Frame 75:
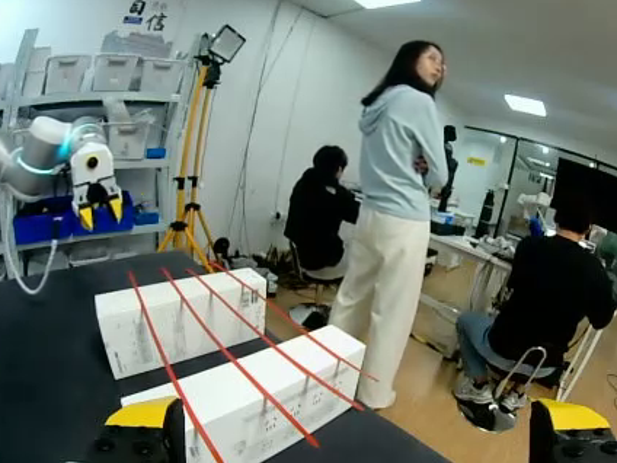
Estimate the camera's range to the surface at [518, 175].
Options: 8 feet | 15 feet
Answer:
15 feet
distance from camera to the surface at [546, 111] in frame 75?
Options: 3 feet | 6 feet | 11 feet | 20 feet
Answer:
11 feet
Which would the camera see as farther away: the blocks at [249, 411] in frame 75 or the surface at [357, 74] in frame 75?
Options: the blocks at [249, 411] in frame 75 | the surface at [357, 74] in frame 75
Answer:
the surface at [357, 74] in frame 75
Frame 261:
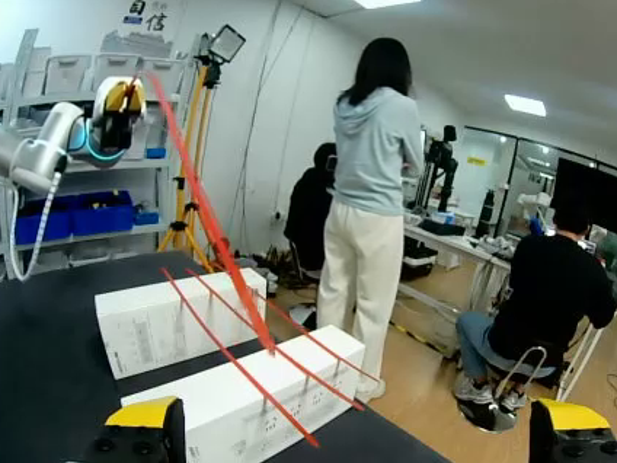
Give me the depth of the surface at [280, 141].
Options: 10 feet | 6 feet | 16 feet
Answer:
10 feet
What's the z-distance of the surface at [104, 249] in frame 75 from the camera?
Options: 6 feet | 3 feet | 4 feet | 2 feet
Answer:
6 feet
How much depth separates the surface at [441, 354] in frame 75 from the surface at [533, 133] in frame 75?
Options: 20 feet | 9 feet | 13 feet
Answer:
9 feet
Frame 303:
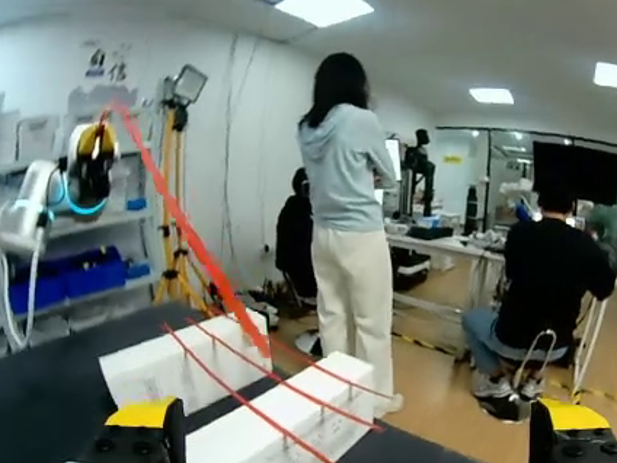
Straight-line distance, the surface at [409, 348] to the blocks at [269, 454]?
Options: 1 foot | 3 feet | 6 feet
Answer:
6 feet
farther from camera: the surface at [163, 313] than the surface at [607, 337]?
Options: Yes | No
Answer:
No
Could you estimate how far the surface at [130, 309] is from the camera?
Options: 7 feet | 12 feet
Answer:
7 feet
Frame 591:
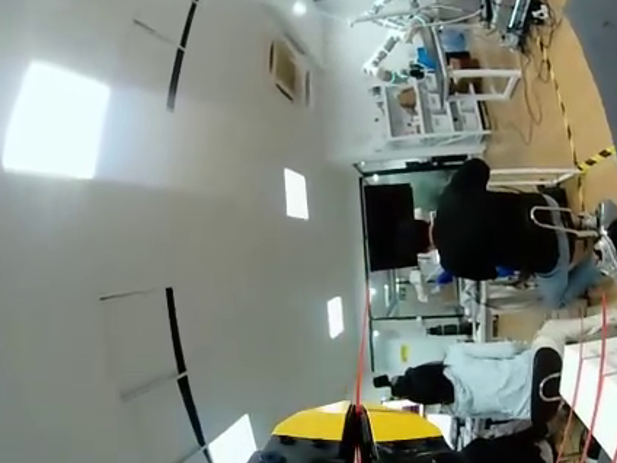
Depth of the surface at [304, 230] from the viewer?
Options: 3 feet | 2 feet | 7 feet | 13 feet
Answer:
13 feet
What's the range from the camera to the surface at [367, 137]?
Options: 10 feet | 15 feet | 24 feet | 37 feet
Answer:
15 feet
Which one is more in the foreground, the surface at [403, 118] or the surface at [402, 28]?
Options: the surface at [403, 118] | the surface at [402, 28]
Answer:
the surface at [402, 28]
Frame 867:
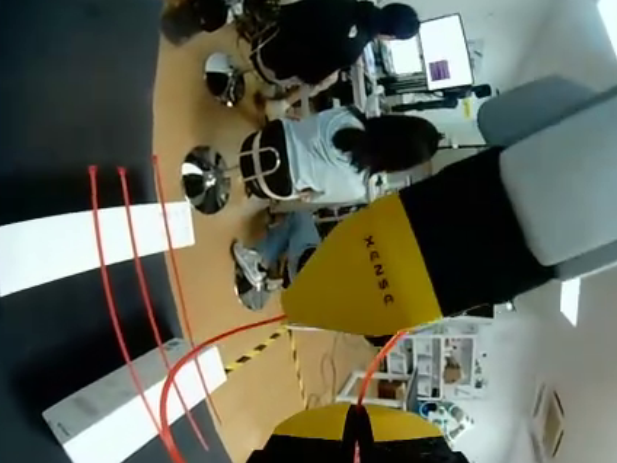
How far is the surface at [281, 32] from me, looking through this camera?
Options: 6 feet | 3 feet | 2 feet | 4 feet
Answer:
4 feet
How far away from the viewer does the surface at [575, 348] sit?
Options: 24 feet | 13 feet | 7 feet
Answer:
7 feet
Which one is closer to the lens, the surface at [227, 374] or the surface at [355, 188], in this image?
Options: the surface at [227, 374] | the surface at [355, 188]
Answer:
the surface at [355, 188]
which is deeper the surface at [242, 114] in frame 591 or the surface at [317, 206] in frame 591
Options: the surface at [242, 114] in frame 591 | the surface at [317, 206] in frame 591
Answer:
the surface at [317, 206] in frame 591
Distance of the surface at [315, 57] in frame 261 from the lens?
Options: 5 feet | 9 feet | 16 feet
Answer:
9 feet
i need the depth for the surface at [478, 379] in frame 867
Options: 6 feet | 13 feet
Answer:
13 feet
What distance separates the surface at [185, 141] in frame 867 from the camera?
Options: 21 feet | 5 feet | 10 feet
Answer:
5 feet
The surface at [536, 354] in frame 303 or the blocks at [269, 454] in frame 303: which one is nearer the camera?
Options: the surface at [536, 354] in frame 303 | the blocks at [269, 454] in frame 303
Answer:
the blocks at [269, 454] in frame 303
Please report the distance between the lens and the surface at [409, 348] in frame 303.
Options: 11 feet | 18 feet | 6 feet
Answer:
6 feet
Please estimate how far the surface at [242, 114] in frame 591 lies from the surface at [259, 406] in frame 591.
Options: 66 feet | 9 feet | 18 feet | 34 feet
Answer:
9 feet
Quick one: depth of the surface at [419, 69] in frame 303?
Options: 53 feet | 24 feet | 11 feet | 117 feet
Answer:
11 feet
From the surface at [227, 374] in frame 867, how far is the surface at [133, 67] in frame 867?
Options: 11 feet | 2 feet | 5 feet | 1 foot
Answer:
5 feet
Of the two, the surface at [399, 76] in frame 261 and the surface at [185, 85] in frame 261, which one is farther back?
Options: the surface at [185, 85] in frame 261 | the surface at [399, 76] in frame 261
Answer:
the surface at [185, 85] in frame 261
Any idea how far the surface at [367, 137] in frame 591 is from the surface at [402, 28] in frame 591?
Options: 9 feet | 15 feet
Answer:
9 feet
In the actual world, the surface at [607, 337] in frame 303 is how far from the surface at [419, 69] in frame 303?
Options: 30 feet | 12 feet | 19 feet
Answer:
12 feet
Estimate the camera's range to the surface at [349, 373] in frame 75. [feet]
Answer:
1 foot
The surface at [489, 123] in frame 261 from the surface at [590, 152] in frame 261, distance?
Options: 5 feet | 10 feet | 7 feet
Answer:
7 feet
